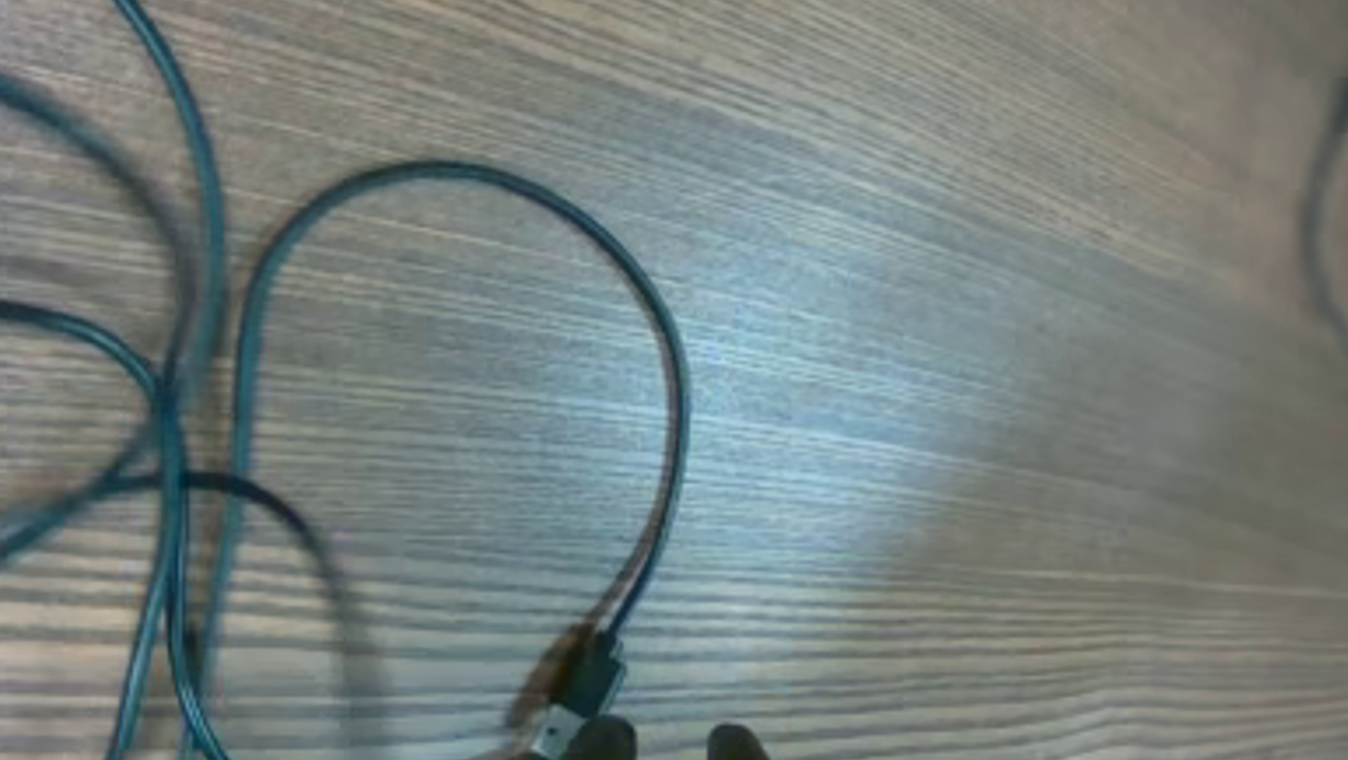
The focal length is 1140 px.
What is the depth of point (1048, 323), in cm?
39.7
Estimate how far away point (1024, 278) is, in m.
0.39
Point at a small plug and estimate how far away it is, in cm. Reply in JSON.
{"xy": [589, 681], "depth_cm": 29.6}
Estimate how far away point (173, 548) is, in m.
0.23
